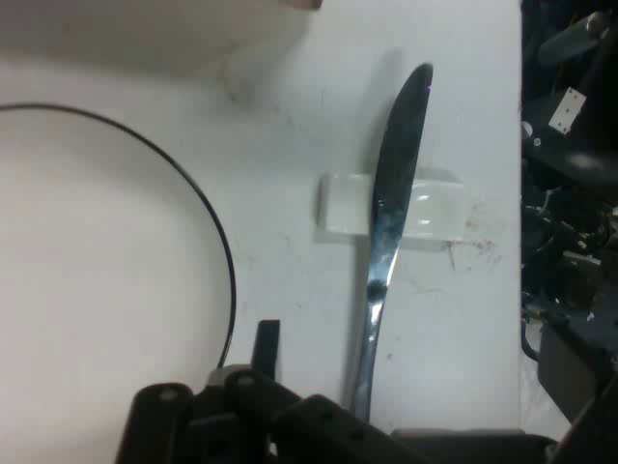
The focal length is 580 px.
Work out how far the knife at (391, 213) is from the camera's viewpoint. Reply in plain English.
298mm.
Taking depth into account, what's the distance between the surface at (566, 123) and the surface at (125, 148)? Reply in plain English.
approx 434mm
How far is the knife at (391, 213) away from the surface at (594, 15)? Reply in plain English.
That's roughly 439mm.
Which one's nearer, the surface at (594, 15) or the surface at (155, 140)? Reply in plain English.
The surface at (155, 140), by the look of it.
